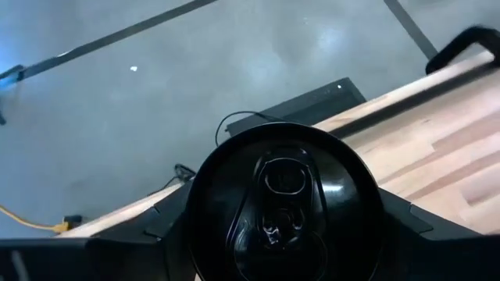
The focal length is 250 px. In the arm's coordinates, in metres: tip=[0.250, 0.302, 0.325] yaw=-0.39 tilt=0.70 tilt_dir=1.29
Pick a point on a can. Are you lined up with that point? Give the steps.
Can: at (285, 206)
Going straight down, the gripper lands at: (275, 186)
Offset right in the image ≈ 0.003 m
Offset up in the image ≈ -0.012 m
Image right, in the arm's axes = (cos(yaw), sin(yaw)) = (cos(-0.39), sin(-0.39)) = (0.925, -0.380)
Image up, in the arm's axes = (-sin(yaw), cos(yaw)) = (0.380, 0.925)
Move = offset right × image right + offset up × image up = 0.003 × (0.925, -0.380) + (-0.012) × (0.380, 0.925) = (-0.002, -0.012) m
Target = tip + move = (0.250, 0.302) + (-0.002, -0.012) = (0.248, 0.290) m
Length of the move = √((-0.002)² + (-0.012)²) = 0.012 m
Lined up (within 0.02 m)? 0.012 < 0.02, so yes
